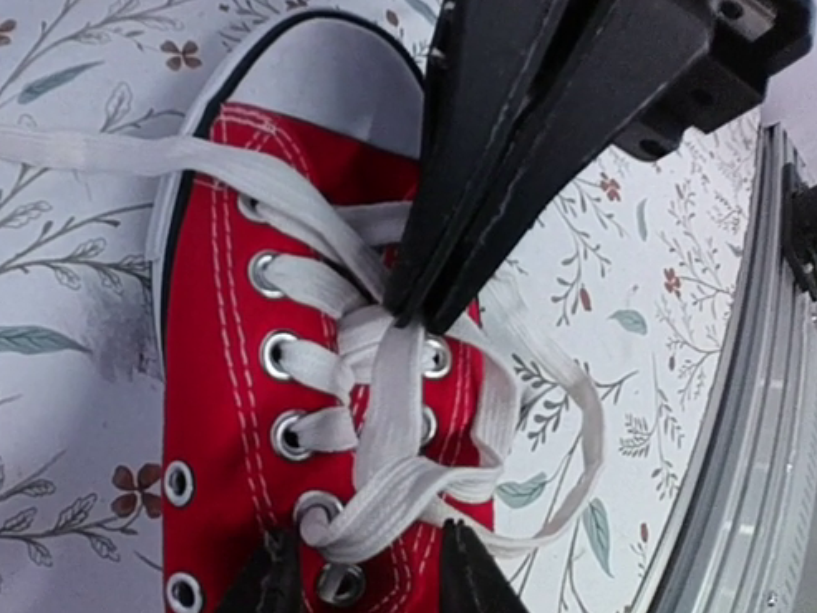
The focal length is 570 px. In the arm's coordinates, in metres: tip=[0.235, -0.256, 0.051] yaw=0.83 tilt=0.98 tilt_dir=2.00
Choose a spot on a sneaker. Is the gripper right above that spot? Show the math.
Sneaker: at (337, 438)
Going straight down, the gripper lands at: (370, 549)
Error right in the picture ≈ -0.005 m
Error up in the picture ≈ 0.021 m
Picture right, in the arm's axes = (cos(yaw), sin(yaw)) = (cos(0.83), sin(0.83)) = (0.675, 0.738)
Picture up, in the arm's axes = (-sin(yaw), cos(yaw)) = (-0.738, 0.675)
Move = error right × picture right + error up × picture up = -0.005 × (0.675, 0.738) + 0.021 × (-0.738, 0.675) = (-0.019, 0.010) m
Target = tip + move = (0.235, -0.256) + (-0.019, 0.010) = (0.216, -0.246) m
Length of the move = √((-0.019)² + 0.010²) = 0.021 m
Lined up (within 0.02 m)? 0.021 ≥ 0.02, so no
